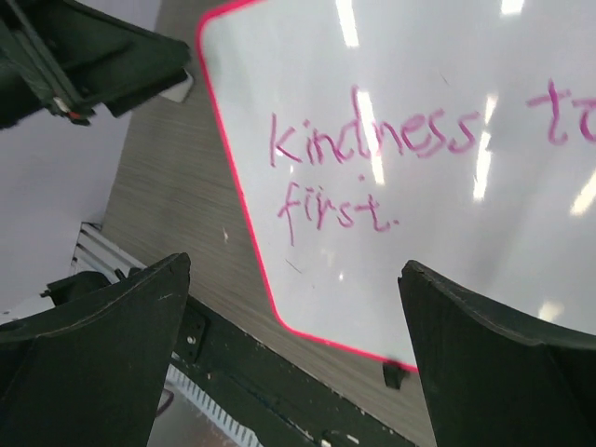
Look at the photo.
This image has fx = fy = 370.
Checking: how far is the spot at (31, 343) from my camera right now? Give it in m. Approximately 0.060 m
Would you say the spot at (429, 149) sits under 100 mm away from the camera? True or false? False
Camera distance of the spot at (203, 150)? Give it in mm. Approximately 525 mm
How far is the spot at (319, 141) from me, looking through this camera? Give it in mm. Approximately 256 mm
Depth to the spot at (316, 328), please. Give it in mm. Approximately 353 mm
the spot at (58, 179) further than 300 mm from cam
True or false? True
